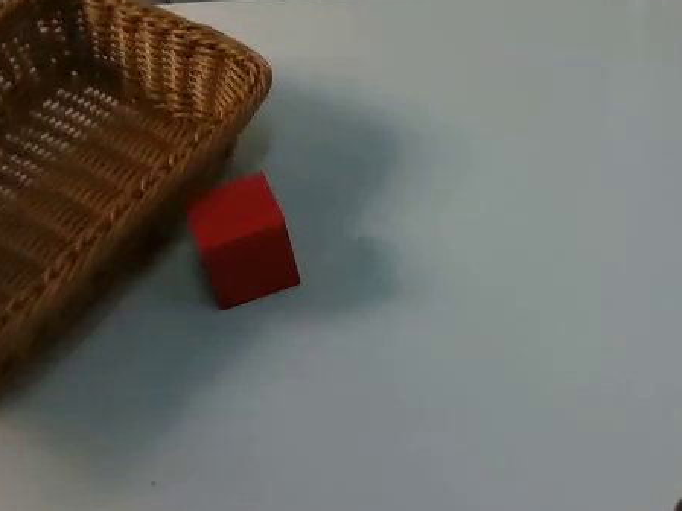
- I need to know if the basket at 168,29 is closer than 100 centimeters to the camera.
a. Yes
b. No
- a.
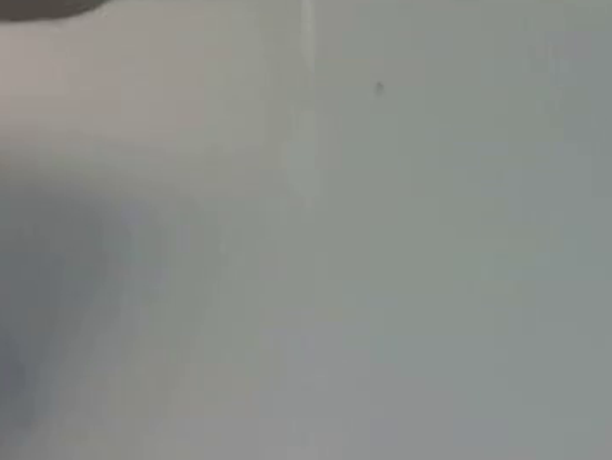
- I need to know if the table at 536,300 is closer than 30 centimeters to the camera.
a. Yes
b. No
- b.
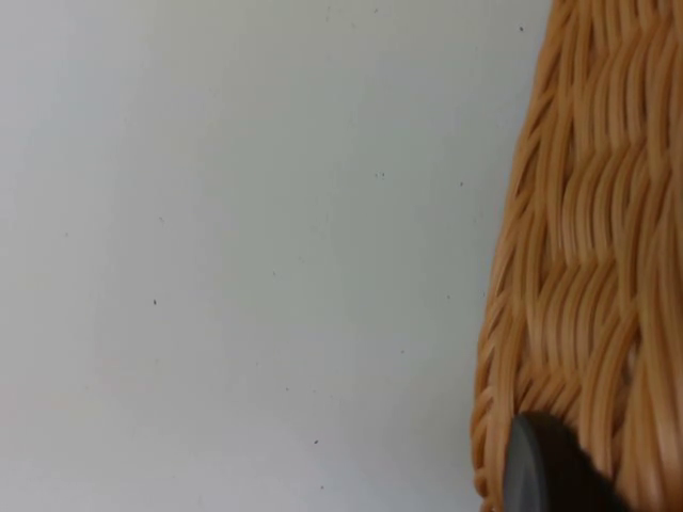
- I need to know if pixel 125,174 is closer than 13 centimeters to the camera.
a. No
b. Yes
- a.
